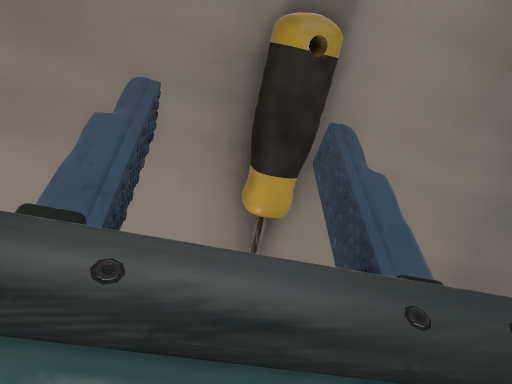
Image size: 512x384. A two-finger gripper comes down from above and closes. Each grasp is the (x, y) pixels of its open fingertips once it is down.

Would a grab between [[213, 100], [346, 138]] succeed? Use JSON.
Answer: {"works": true}

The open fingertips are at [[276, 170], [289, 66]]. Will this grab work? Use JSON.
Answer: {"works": false, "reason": "too_narrow"}

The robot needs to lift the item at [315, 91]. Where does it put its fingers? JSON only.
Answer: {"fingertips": [[232, 109], [331, 130]]}

